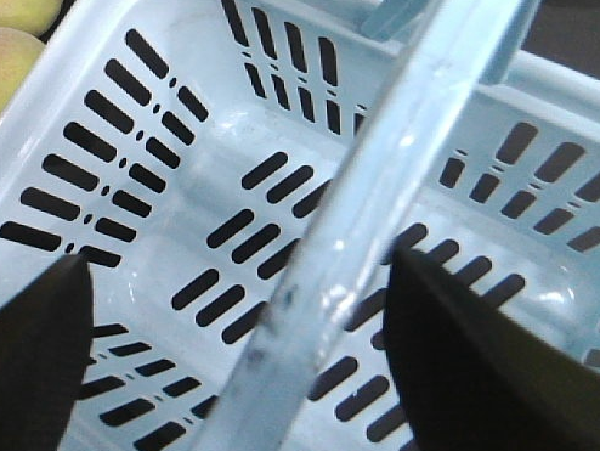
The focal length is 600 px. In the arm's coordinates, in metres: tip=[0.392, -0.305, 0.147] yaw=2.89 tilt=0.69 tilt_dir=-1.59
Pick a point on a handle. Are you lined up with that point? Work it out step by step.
Handle: at (401, 156)
Going straight down, the gripper lands at: (307, 313)
Offset right in the image: about 0.030 m
Offset up in the image: about 0.022 m
Image right, in the arm's axes = (cos(yaw), sin(yaw)) = (cos(2.89), sin(2.89)) = (-0.969, 0.249)
Image up, in the arm's axes = (-sin(yaw), cos(yaw)) = (-0.249, -0.969)
Move = offset right * image right + offset up * image up = 0.030 * (-0.969, 0.249) + 0.022 * (-0.249, -0.969) = (-0.035, -0.014) m
New position = tip + move = (0.392, -0.305) + (-0.035, -0.014) = (0.357, -0.319) m
Distance to move = sqrt((-0.035)^2 + (-0.014)^2) = 0.038 m
Lined up (within 0.02 m)? 0.038 >= 0.02, so no
